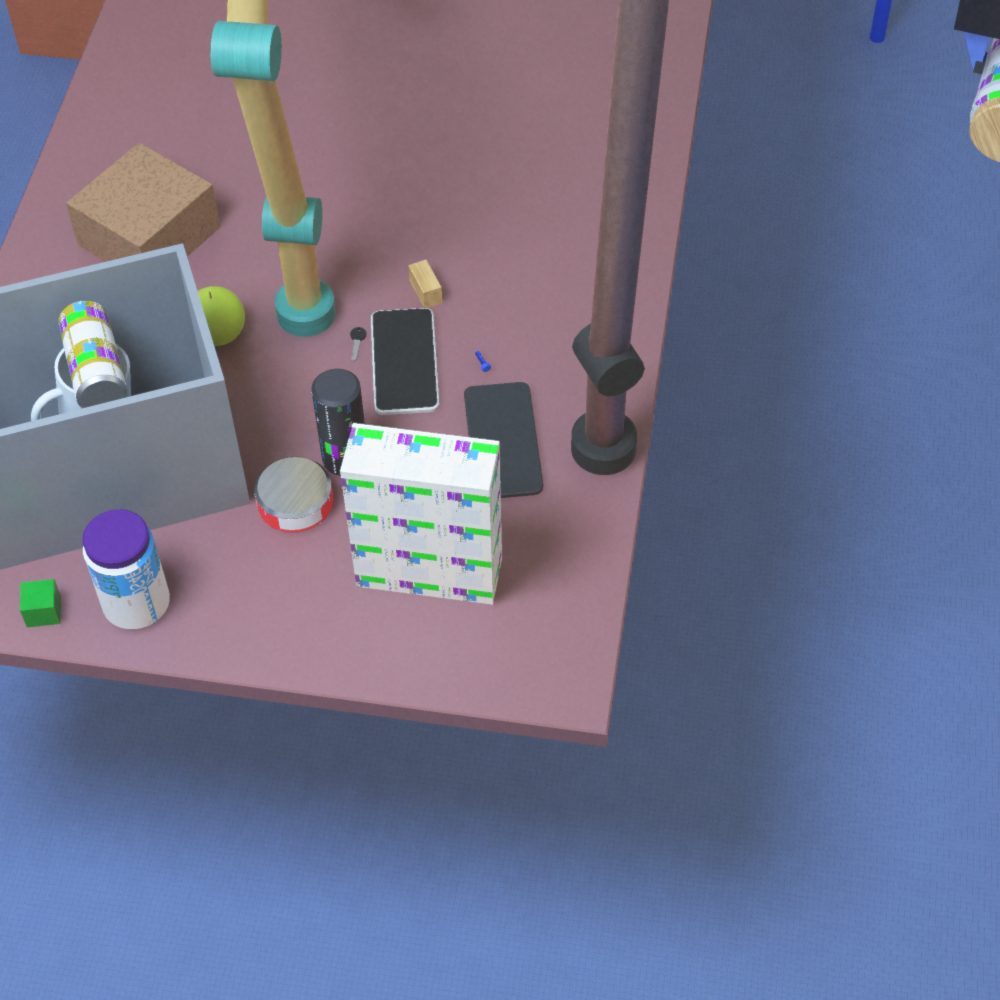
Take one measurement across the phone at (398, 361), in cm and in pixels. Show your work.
Real size ≈ 7.3 cm
Opposite edges: (373, 363), (435, 359)
Size in pixels = √((435 - 373)² + (363 - 359)²) = 62 px
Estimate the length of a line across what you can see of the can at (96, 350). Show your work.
Real size ≈ 5.3 cm
Opposite edges: (66, 358), (115, 346)
Size in pixels = √((115 - 66)² + (358 - 346)²) = 50 px
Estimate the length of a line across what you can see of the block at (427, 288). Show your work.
Real size ≈ 5.6 cm
Opposite edges: (414, 263), (436, 304)
Size in pixels = √((436 - 414)² + (304 - 263)²) = 47 px
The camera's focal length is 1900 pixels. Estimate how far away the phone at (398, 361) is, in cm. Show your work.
Distance from the camera = focal length · real size / size in pixels = 1900 · 7.3 / 62 = 223.7 cm
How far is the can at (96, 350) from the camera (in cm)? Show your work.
Distance from the camera = focal length · real size / size in pixels = 1900 · 5.3 / 50 = 201.4 cm
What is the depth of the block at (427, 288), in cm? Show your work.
Distance from the camera = focal length · real size / size in pixels = 1900 · 5.6 / 47 = 226.4 cm
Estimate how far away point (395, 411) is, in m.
2.190
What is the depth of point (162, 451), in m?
2.005
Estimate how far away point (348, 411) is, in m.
2.051
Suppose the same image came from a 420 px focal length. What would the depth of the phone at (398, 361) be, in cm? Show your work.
Distance from the camera = focal length · real size / size in pixels = 420 · 7.3 / 62 = 49.5 cm
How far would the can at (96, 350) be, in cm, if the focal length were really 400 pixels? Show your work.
Distance from the camera = focal length · real size / size in pixels = 400 · 5.3 / 50 = 42.4 cm
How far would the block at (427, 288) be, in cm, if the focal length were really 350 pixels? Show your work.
Distance from the camera = focal length · real size / size in pixels = 350 · 5.6 / 47 = 41.7 cm
